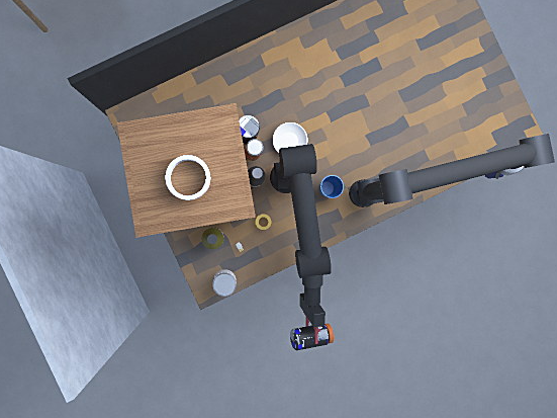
The bowl at x=289, y=136 appears at a camera distance of 1.71 metres.
In this photo, of the cup at x=332, y=186 and point x=453, y=220, the one closer to the camera is the cup at x=332, y=186.
The camera is separated from point x=184, y=185 by 1.07 metres.
